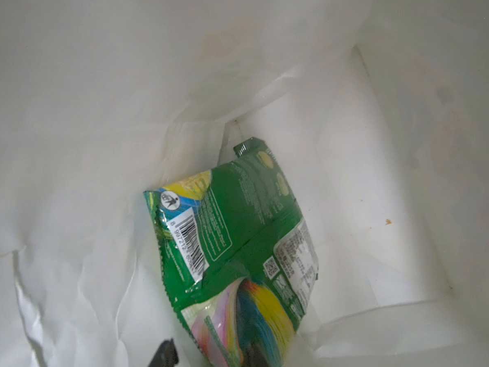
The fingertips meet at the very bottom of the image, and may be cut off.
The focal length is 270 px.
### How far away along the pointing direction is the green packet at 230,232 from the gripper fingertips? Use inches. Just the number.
2.9

